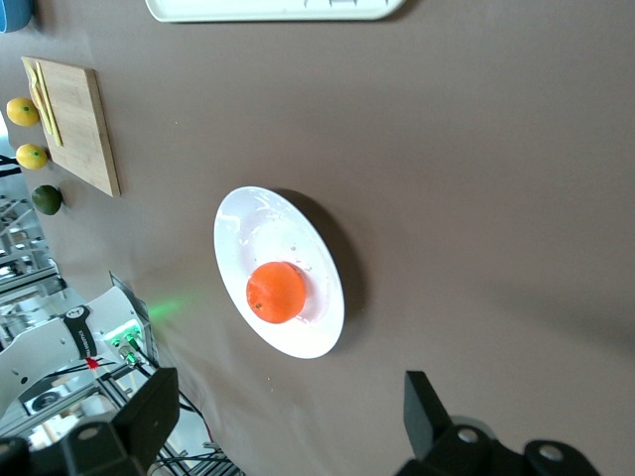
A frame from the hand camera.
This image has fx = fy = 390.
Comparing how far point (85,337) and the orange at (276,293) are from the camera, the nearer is the orange at (276,293).
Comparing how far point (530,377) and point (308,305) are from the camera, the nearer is point (530,377).
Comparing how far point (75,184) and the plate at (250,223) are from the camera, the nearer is the plate at (250,223).
